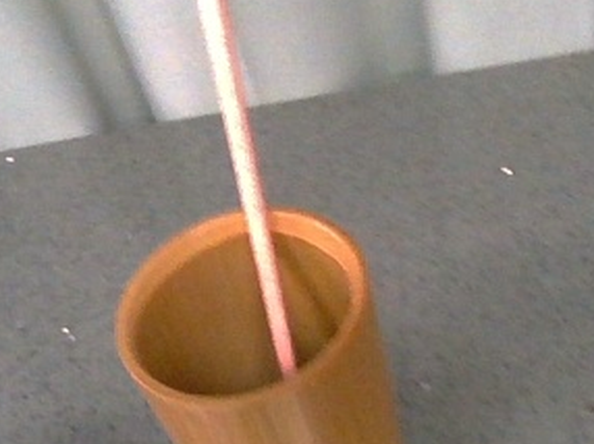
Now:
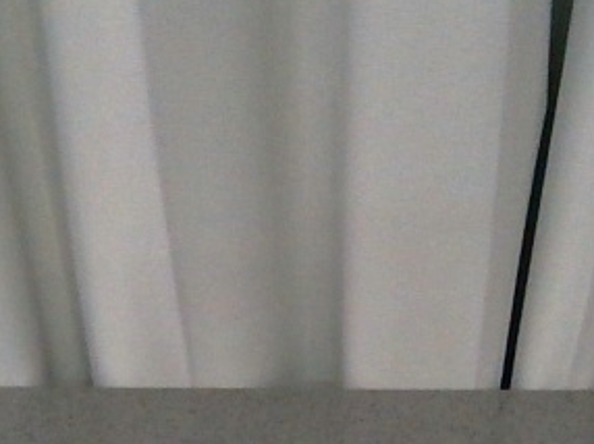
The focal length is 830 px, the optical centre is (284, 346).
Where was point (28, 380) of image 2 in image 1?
[84, 129]
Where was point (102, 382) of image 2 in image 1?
[164, 116]
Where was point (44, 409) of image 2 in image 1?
[106, 159]
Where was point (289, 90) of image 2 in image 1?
out of view
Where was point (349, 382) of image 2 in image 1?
[441, 67]
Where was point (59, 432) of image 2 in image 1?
[126, 181]
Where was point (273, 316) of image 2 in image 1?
[338, 2]
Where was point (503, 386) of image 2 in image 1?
out of view
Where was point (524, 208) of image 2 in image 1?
out of view
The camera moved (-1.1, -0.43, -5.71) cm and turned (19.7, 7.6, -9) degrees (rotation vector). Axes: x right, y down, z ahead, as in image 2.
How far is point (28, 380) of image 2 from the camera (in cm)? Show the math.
Match in image 1: (84, 129)
Lens distortion: small
With the camera's turn undone = (84, 129) rotated by (-19.7, -7.6, 9) degrees = (-13, 379)
Disparity in x = -13 − 28 = -41 px
Pixels from centre = -13 − 284 = -297 px
Depth = (focal length × move right − pixels from centre × move ahead) ÷ disparity = (830 × (-1.1) − (-297) × (-5.71)) ÷ (-41) = (-913 − 1695.87) ÷ (-41) = -2608.87 ÷ (-41) = 63.6 cm
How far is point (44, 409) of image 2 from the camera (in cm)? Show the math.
Match in image 1: (106, 159)
Lens distortion: small
With the camera's turn undone = (106, 159) rotated by (-19.7, -7.6, 9) degrees = (2, 411)
Disparity in x = 2 − 44 = -42 px
Pixels from centre = 2 − 284 = -282 px
Depth = (focal length × move right − pixels from centre × move ahead) ÷ disparity = (830 × (-1.1) − (-282) × (-5.71)) ÷ (-42) = (-913 − 1610.22) ÷ (-42) = -2523.22 ÷ (-42) = 60.1 cm
